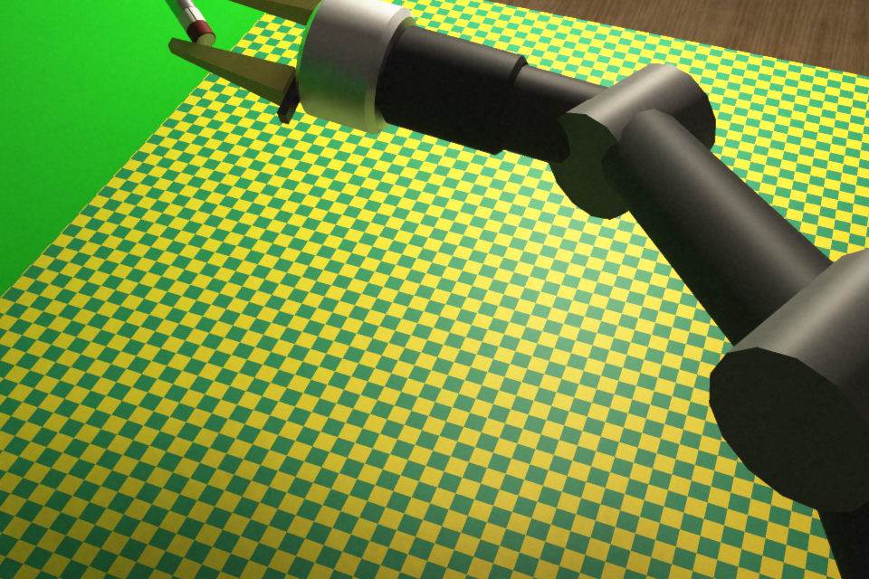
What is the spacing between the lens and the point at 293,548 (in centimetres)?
59.5

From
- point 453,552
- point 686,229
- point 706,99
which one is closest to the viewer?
point 686,229

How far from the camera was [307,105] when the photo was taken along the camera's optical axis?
58.7 cm

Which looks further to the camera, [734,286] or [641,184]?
[641,184]

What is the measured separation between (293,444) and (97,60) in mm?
349

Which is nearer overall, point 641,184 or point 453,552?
point 641,184

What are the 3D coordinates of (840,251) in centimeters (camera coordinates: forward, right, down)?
(77.1, 31.5, -3.0)

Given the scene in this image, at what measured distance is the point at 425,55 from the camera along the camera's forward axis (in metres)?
0.56

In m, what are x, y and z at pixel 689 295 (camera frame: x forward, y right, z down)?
(0.738, 0.189, 0.004)

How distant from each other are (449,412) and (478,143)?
0.627ft

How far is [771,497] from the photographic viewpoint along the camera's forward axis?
0.62 m

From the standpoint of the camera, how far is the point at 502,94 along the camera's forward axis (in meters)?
0.55

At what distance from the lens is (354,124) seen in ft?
1.93

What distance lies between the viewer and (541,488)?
0.62m

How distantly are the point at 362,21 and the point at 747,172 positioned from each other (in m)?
0.41

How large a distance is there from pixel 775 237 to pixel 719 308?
35 millimetres

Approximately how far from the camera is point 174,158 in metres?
0.85

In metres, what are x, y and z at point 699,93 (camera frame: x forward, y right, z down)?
(0.551, 0.147, -0.109)

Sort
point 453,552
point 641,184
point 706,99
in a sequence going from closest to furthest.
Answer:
point 641,184 → point 706,99 → point 453,552

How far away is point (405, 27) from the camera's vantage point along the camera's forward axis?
22.91 inches

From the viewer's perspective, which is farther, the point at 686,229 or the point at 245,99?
the point at 245,99

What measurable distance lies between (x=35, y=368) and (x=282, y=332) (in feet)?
0.56

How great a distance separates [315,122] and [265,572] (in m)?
0.43
